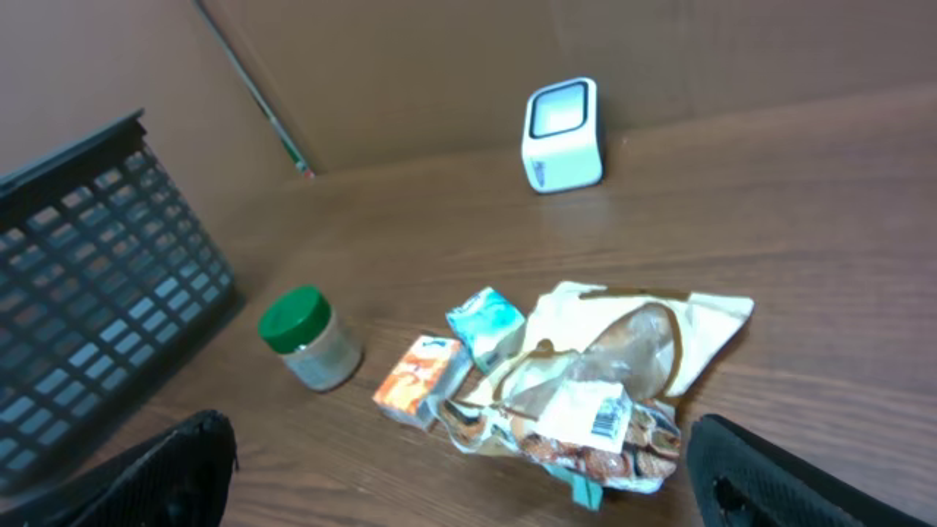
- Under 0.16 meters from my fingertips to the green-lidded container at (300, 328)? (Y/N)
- N.
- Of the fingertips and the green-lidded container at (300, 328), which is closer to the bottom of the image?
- The fingertips.
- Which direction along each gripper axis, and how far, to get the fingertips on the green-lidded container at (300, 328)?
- 0.147 meters to the left, 0.157 meters down, 0.284 meters forward.
